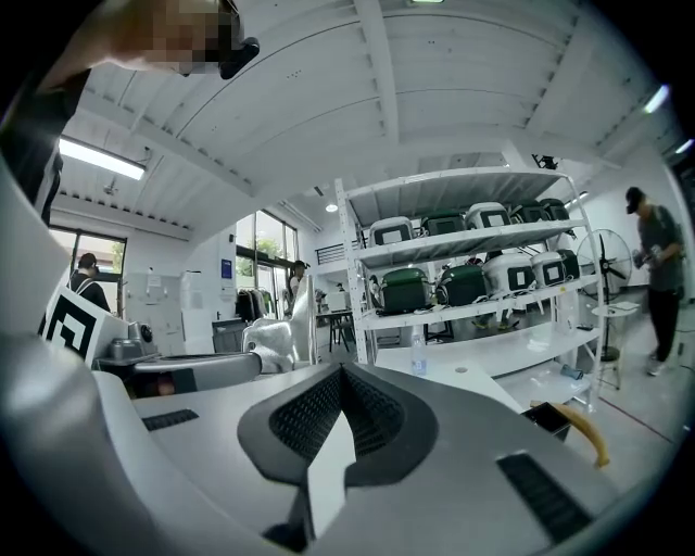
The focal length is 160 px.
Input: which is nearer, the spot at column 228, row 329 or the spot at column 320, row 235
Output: The spot at column 228, row 329
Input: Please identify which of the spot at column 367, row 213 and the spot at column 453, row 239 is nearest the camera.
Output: The spot at column 453, row 239
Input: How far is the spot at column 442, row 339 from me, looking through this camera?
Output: 7.7 feet
